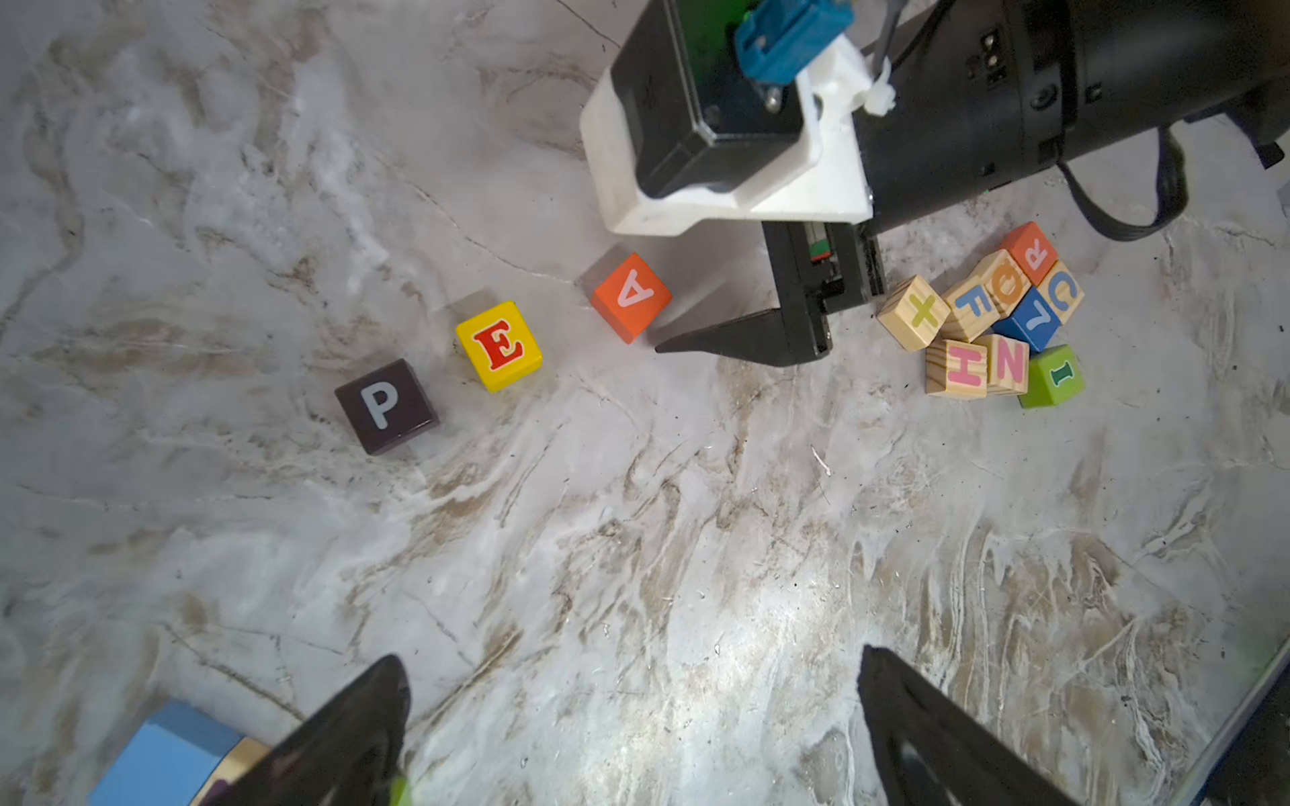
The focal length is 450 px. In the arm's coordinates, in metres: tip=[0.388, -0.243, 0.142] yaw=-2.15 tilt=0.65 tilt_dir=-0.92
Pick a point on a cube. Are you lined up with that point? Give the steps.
Cube: pixel (630, 297)
Spot straight below the gripper: (573, 570)
Error right in the image ≈ 0.024 m
Error up in the image ≈ 0.122 m
Image right, in the arm's axes = (cos(yaw), sin(yaw)) = (cos(-2.15), sin(-2.15)) = (-0.547, -0.837)
Image up, in the arm's axes = (-sin(yaw), cos(yaw)) = (0.837, -0.547)
Move = error right · image right + error up · image up = 0.024 · (-0.547, -0.837) + 0.122 · (0.837, -0.547) = (0.089, -0.087) m
Goal = tip + move = (0.388, -0.243) + (0.089, -0.087) = (0.477, -0.330) m
Distance to move = √(0.089² + (-0.087)²) = 0.124 m
Lined up (within 0.02 m)? 0.124 ≥ 0.02, so no
